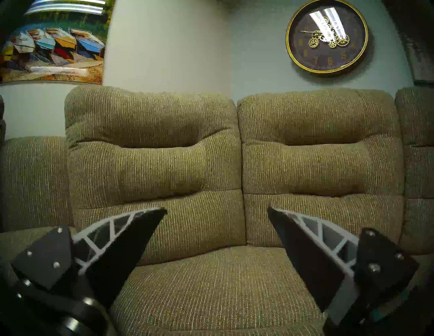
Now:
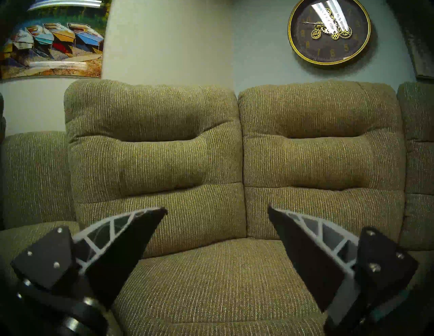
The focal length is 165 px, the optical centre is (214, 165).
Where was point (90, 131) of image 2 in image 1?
[90, 136]
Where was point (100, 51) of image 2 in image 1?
[101, 58]
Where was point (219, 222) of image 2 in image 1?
[218, 229]
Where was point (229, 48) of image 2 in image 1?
[228, 57]
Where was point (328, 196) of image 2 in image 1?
[327, 202]
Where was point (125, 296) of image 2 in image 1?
[122, 303]
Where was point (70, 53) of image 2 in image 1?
[72, 59]
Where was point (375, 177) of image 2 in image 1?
[373, 183]
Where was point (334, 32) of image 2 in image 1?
[331, 41]
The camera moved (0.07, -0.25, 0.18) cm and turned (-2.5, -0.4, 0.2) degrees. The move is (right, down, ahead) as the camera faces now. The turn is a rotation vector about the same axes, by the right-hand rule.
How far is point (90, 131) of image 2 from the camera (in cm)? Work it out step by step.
Match in image 1: (90, 136)
Lens distortion: too large to triangulate
Depth by eye ≈ 51.5 cm
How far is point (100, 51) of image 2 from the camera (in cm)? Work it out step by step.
Match in image 1: (101, 58)
Lens distortion: too large to triangulate
Depth by eye ≈ 81.0 cm
